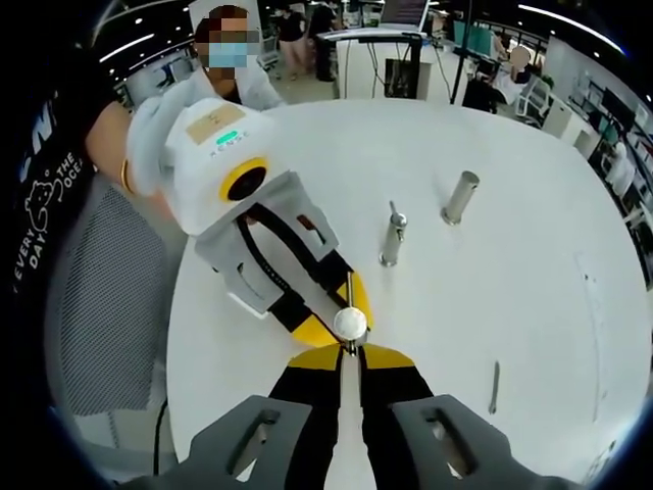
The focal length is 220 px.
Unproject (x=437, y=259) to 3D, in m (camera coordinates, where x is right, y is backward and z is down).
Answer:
(0.098, -0.203, 0.010)

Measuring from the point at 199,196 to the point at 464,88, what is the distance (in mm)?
2262

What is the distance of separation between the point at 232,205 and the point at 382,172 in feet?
0.715

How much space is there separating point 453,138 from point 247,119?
14.80 inches

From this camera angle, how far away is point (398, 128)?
1.080 feet

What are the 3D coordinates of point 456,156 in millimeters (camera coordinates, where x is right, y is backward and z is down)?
(186, -286, -148)

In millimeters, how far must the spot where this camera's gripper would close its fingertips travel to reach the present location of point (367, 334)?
52

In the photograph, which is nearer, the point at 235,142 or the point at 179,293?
the point at 235,142

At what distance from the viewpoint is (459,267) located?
19.6 centimetres

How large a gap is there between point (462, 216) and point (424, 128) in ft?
0.694

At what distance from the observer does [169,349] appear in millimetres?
165

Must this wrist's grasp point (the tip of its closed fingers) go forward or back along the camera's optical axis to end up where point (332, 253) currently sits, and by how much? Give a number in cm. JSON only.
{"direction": "forward", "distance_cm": 2.2}

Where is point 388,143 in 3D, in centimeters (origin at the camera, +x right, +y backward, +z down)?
(7.6, -30.5, -16.6)

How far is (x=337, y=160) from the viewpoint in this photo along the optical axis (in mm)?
286

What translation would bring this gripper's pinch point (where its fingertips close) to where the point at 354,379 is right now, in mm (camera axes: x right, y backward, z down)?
(8, -29, 44)

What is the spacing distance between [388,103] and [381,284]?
40.8cm

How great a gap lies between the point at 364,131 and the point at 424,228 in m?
0.211

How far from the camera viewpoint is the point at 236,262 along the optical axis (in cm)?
12.3

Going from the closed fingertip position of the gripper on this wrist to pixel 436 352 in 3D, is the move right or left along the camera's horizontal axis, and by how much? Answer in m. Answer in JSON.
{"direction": "right", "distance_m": 0.079}

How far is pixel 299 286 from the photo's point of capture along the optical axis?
199 mm

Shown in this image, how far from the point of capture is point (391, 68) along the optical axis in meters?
1.517

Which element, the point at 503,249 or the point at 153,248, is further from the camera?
the point at 153,248

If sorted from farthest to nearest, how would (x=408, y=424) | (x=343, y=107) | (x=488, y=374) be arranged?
(x=343, y=107), (x=488, y=374), (x=408, y=424)

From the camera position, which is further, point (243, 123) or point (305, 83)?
point (305, 83)

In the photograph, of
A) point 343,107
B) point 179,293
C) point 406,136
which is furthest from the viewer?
point 343,107

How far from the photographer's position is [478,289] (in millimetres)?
183

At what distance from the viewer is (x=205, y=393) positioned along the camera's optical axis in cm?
14.5
